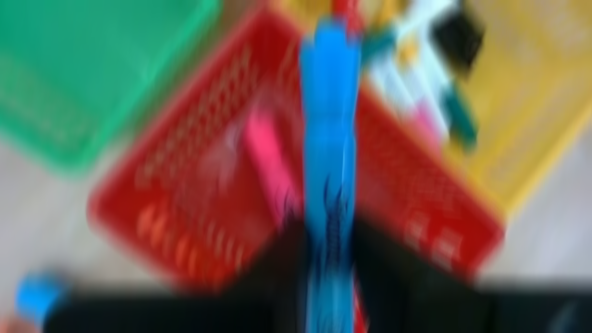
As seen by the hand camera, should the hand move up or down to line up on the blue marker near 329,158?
Up
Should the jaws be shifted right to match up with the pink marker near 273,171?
No
